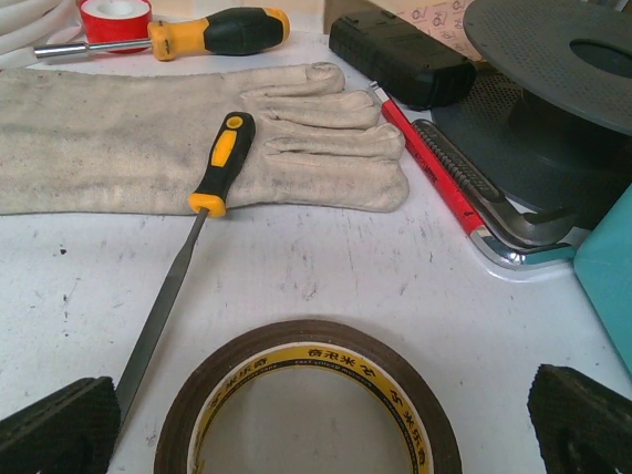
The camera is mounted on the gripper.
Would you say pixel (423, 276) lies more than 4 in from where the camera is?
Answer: Yes.
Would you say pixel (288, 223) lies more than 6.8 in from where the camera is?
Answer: Yes.
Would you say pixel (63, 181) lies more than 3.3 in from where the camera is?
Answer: Yes.
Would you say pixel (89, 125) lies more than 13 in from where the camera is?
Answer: No.
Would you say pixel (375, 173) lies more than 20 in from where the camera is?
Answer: No.
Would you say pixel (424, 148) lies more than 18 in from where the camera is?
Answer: No.
